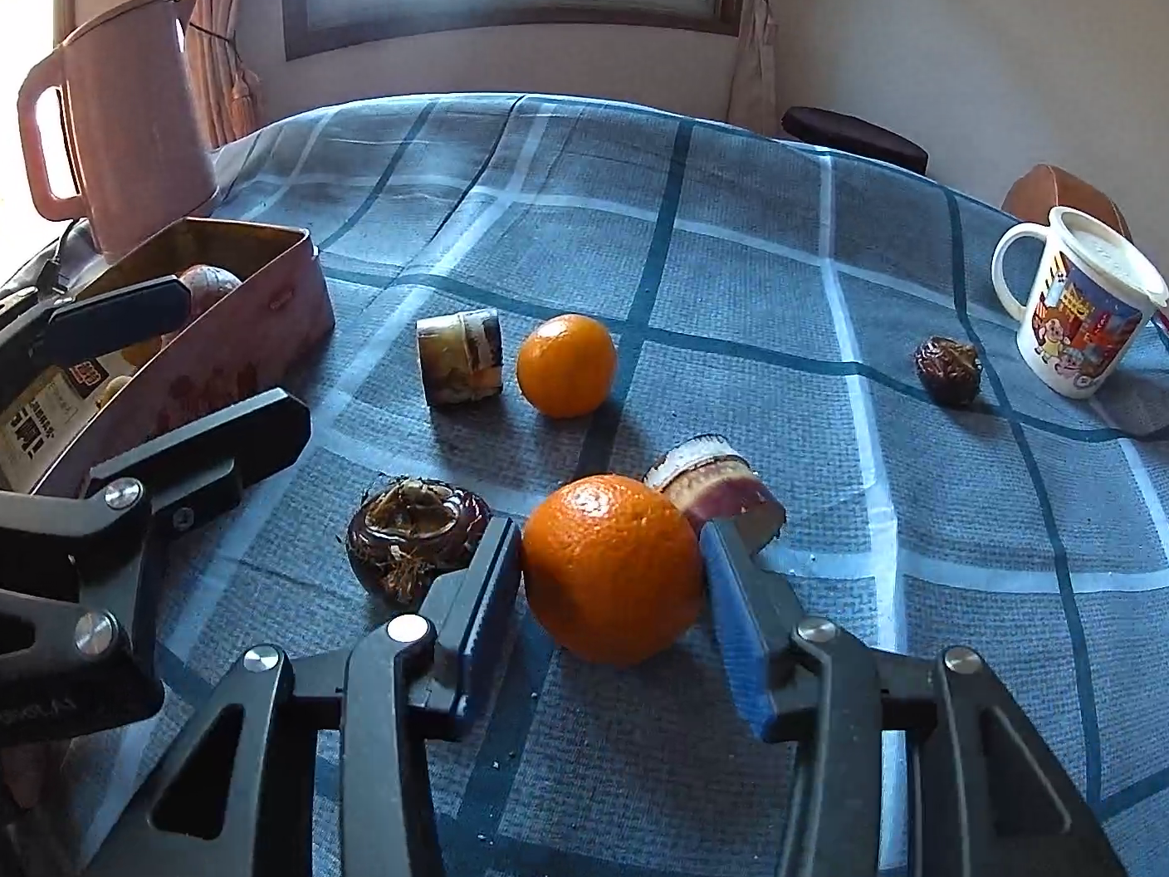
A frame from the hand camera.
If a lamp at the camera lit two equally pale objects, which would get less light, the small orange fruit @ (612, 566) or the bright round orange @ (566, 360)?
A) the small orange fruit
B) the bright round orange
B
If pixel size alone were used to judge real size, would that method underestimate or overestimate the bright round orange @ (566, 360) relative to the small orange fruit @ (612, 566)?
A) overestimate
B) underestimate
B
